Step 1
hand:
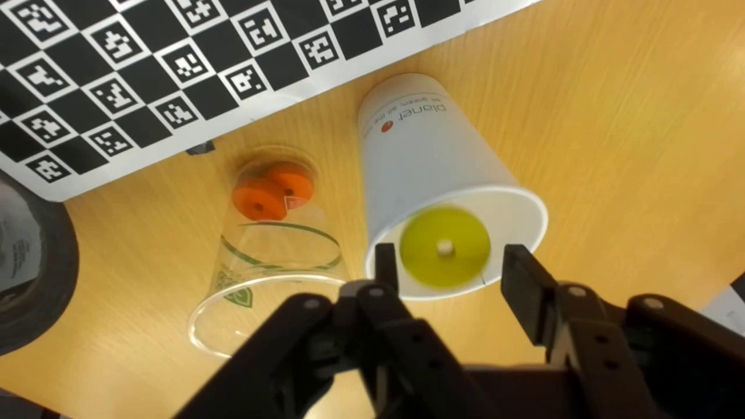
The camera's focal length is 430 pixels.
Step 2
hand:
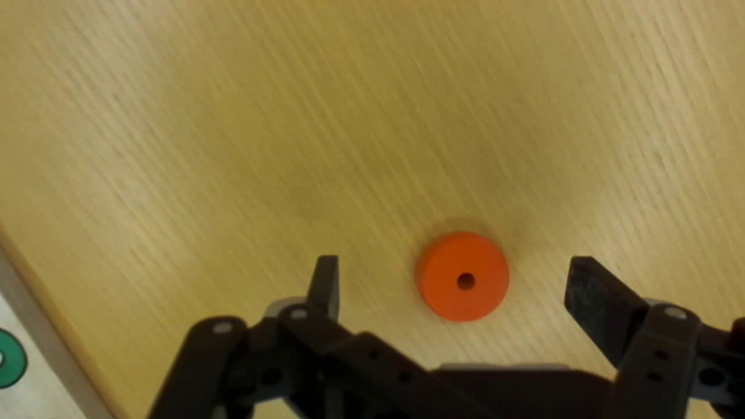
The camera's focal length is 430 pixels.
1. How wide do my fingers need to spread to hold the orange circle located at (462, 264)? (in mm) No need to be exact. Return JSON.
{"result_mm": 38}
